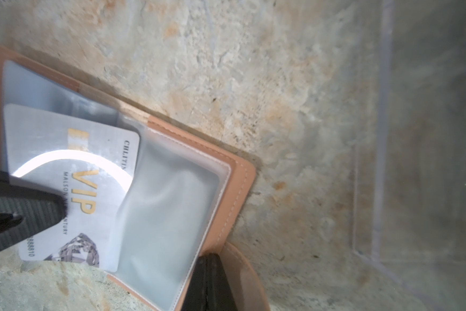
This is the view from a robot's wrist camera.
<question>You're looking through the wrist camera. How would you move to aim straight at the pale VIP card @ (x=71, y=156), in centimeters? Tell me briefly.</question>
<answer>That's 7.3 centimeters to the left and 4.7 centimeters up.</answer>
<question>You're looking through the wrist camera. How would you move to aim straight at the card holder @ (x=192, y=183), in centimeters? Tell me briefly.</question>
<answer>That's 0.9 centimeters to the left and 3.7 centimeters up.</answer>
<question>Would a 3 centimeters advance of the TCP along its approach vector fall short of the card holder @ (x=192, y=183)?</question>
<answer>No.</answer>
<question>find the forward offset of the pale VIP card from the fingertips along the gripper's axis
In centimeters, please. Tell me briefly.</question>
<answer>2.2 centimeters more.</answer>
